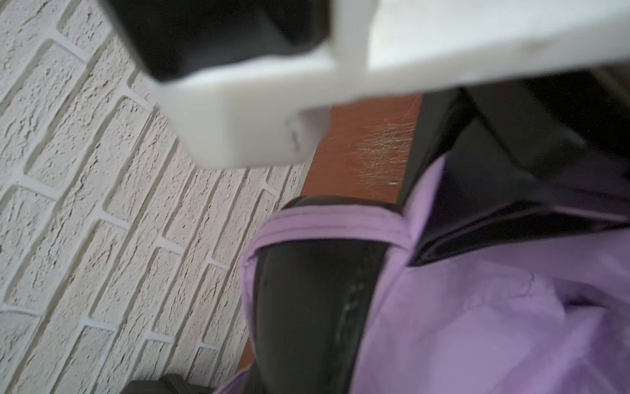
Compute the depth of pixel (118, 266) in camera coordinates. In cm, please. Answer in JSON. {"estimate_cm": 37.1}
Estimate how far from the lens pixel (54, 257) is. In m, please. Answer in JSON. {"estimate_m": 0.318}
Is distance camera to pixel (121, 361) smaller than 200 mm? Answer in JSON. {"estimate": false}
